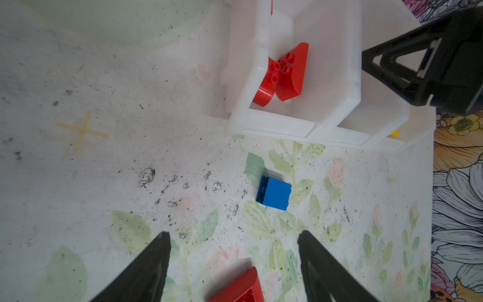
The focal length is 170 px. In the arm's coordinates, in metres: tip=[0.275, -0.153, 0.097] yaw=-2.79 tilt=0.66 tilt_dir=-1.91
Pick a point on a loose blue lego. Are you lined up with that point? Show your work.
Loose blue lego: at (274, 193)
Spot straight below the gripper: (198, 201)
Gap right in the picture ≈ 0.088 m
Gap up in the picture ≈ 0.001 m
Picture right, in the arm's axes = (cos(yaw), sin(yaw)) = (cos(-2.79), sin(-2.79)) = (-0.939, -0.344)
Picture up, in the arm's axes = (-sin(yaw), cos(yaw)) = (0.344, -0.939)
Move = gap right × picture right + gap up × picture up = 0.088 × (-0.939, -0.344) + 0.001 × (0.344, -0.939) = (-0.082, -0.031) m
Goal = tip + move = (0.275, -0.153) + (-0.082, -0.031) = (0.193, -0.184) m
Length of the move = √((-0.082)² + (-0.031)²) = 0.088 m
Lined up (within 0.02 m)? 0.088 ≥ 0.02, so no
